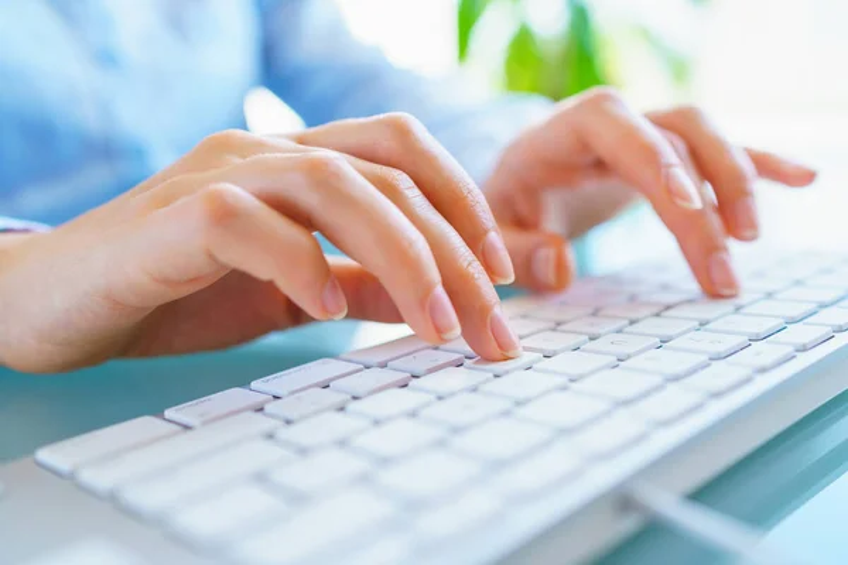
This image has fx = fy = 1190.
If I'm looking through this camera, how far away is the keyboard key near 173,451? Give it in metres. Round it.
About 0.19 metres from the camera.
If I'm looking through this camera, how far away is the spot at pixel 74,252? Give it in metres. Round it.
About 0.24 metres from the camera.
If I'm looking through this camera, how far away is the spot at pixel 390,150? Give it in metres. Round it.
About 0.25 metres from the camera.
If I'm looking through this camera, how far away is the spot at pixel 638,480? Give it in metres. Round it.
About 0.18 metres from the camera.
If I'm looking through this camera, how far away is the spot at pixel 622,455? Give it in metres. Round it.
About 0.18 metres from the camera.
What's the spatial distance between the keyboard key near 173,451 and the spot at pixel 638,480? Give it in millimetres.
About 75 millimetres apart.
